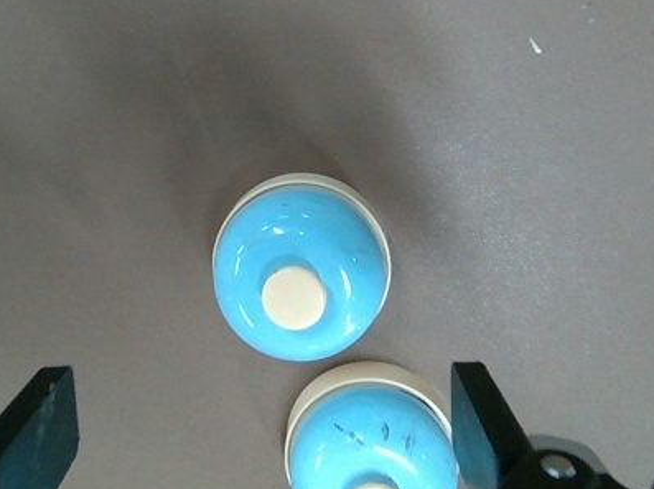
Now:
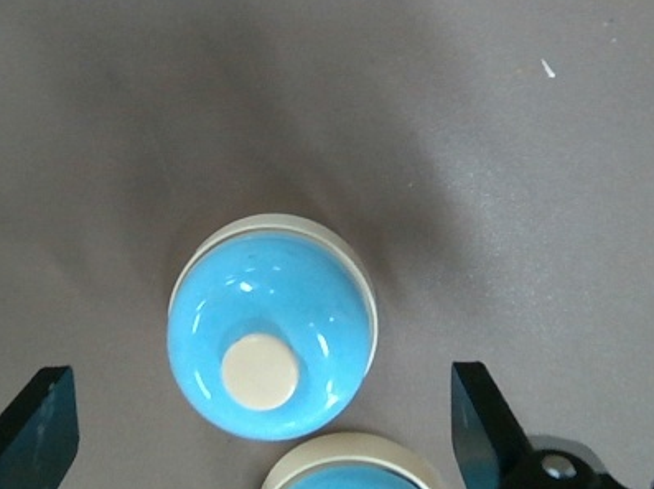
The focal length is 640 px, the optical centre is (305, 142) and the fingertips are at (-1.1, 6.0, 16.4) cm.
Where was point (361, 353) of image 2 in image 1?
[377, 287]
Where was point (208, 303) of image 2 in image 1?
[248, 246]
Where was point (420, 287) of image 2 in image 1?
[427, 235]
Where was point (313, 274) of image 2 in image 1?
[337, 220]
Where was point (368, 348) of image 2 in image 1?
[383, 283]
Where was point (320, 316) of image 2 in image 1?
[343, 254]
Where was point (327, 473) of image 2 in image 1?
[349, 392]
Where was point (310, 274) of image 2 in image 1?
[334, 220]
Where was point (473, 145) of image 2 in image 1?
[472, 112]
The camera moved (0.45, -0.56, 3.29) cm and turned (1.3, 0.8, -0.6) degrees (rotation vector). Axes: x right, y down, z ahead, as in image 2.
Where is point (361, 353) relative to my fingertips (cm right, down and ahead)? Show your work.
Same point in image 1: (377, 287)
Lens distortion: small
Corrected for the turn = (377, 287) rotated by (-1.3, -0.8, 0.6) degrees = (367, 303)
Disparity in y = 303 - 353 = -50 px
Pixels from centre = 303 - 142 = 161 px
Depth = (focal length * move down - pixels from centre * move ahead) / disparity = (640 * (-0.56) - 161 * 3.29) / (-50) = (-358.4 - 529.69) / (-50) = -888.09 / (-50) = 17.8 cm
Right of the camera = (x - centre x) * depth / focal length = (361 - 305) * 17.8 / 640 = 1.6 cm
Down from the camera = (y - centre y) * depth / focal length = (353 - 142) * 17.8 / 640 = 5.9 cm
Offset = (right, down, depth) - fingertips = (1.6, 5.9, 17.8) - (-1.1, 6.0, 16.4) = (2.7, -0.1, 1.4) cm
Between the fingers? maybe
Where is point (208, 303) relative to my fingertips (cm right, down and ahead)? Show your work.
Same point in image 1: (248, 246)
Lens distortion: small
Corrected for the turn = (248, 246) rotated by (-1.3, -0.8, 0.6) degrees = (238, 260)
Disparity in y = 260 - 303 = -43 px
Pixels from centre = 260 - 142 = 118 px
Depth = (focal length * move down - pixels from centre * move ahead) / disparity = (640 * (-0.56) - 118 * 3.29) / (-43) = (-358.4 - 388.22) / (-43) = -746.62 / (-43) = 17.4 cm
Right of the camera = (x - centre x) * depth / focal length = (208 - 305) * 17.4 / 640 = -2.6 cm
Down from the camera = (y - centre y) * depth / focal length = (303 - 142) * 17.4 / 640 = 4.4 cm
Offset = (right, down, depth) - fingertips = (-2.6, 4.4, 17.4) - (-1.1, 6.0, 16.4) = (-1.5, -1.6, 1.0) cm
Between the fingers? maybe
